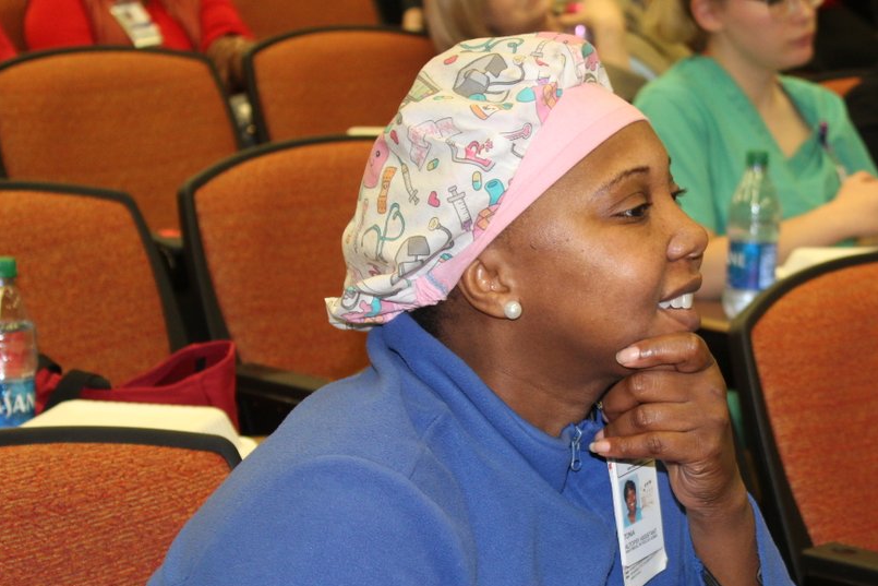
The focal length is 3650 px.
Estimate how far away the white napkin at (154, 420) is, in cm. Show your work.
Endpoints: (39, 414), (258, 444)
Real span ~ 20.2 cm
Span in pixels = sqrt((258 - 39)**2 + (444 - 414)**2) = 221 px
Distance = focal length * real span / span in pixels = 3650 * 20.2 / 221 = 333.6 cm
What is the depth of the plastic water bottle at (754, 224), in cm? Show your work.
Endpoints: (752, 150), (741, 312)
Real span ~ 18.8 cm
Span in pixels = sqrt((752 - 741)**2 + (312 - 150)**2) = 162 px
Distance = focal length * real span / span in pixels = 3650 * 18.8 / 162 = 423.6 cm
